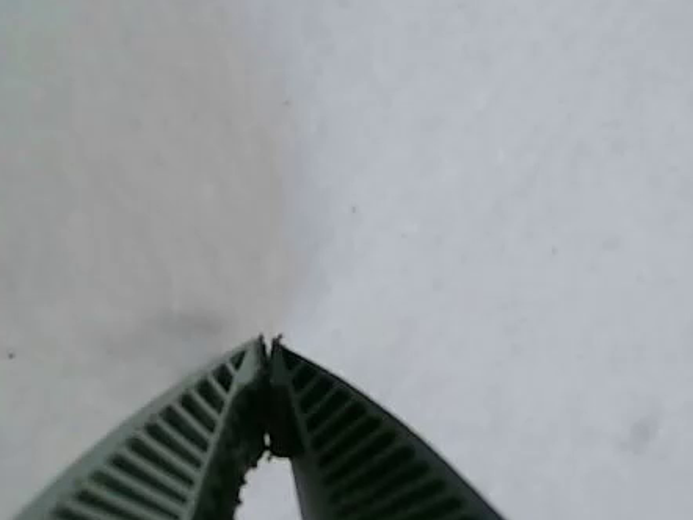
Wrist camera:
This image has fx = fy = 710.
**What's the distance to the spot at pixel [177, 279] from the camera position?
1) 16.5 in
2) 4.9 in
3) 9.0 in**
2

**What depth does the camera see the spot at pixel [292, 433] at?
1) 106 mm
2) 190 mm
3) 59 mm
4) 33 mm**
1

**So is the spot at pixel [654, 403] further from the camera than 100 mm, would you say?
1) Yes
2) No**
1

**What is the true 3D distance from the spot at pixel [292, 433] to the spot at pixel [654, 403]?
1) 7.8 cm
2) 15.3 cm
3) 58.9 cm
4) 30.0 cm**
1

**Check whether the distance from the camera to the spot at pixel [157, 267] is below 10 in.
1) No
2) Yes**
2

